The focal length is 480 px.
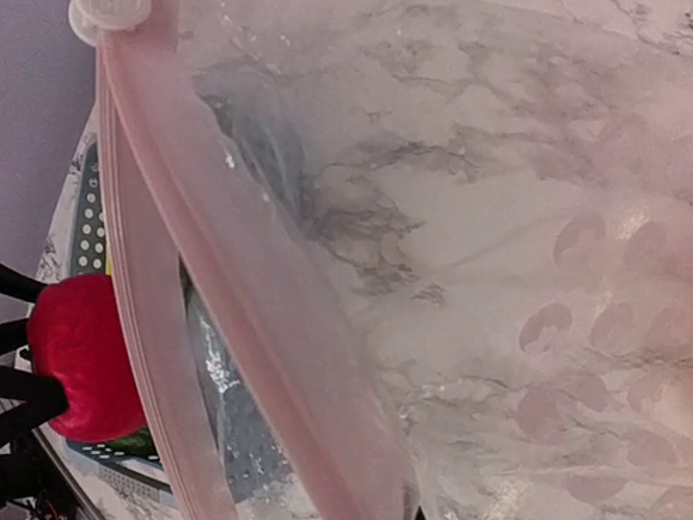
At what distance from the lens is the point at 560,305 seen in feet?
0.879

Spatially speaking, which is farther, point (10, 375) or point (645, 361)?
point (645, 361)

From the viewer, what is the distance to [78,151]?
0.590 meters

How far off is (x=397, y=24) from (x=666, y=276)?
27.3cm

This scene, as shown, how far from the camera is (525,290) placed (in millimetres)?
280

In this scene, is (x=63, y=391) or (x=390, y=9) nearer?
(x=63, y=391)

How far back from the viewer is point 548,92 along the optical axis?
0.949 ft

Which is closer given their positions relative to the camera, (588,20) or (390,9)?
(588,20)

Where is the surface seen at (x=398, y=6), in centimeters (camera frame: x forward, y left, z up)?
(35.9, -4.1, 20.8)

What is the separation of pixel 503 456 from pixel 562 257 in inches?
4.97

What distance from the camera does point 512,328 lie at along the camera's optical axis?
11.04 inches

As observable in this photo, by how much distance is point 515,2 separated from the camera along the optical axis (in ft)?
1.014

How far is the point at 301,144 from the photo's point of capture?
15.05 inches

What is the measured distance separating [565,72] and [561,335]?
6.81 inches

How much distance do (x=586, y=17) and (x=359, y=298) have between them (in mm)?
258

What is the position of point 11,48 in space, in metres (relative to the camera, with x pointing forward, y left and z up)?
(0.514, 0.462, 0.288)

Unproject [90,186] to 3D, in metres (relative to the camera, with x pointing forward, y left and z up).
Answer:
(0.409, 0.240, 0.069)

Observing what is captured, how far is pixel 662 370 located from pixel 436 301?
0.488 feet

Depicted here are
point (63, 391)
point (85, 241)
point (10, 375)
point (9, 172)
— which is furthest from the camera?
point (9, 172)

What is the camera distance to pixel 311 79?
0.390 metres

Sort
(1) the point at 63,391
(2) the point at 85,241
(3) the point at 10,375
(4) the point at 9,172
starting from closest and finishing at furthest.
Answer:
(3) the point at 10,375
(1) the point at 63,391
(2) the point at 85,241
(4) the point at 9,172

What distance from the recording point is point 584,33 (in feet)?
0.921

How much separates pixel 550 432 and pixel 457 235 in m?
0.137
